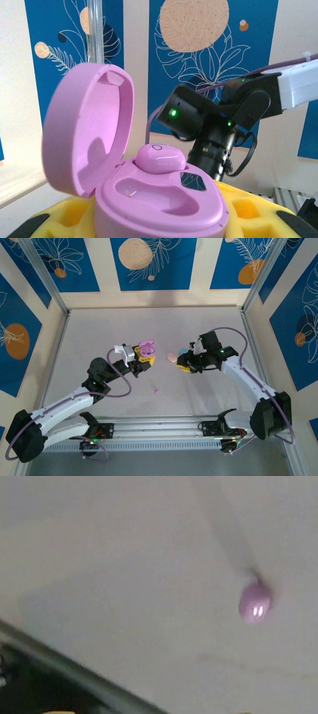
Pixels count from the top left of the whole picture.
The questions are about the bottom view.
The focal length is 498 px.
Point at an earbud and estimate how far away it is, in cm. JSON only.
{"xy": [255, 602], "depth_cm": 26.8}
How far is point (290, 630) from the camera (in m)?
0.268
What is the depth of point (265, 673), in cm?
29.2
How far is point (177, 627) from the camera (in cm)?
34.4
